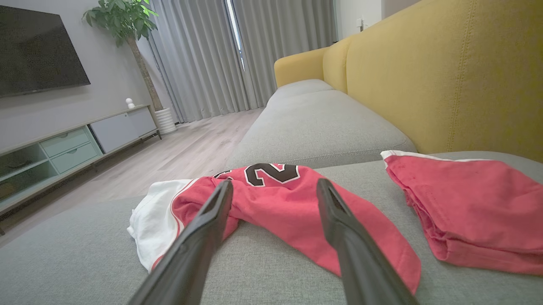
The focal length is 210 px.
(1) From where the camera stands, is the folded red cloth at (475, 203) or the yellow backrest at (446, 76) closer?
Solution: folded red cloth
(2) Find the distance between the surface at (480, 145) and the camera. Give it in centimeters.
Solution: 44.8
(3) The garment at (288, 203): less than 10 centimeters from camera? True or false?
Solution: False
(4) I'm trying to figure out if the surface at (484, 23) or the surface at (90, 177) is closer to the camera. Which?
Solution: surface at (484, 23)
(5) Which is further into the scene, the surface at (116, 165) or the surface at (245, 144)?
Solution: surface at (116, 165)
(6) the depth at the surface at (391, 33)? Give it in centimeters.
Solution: 67.5
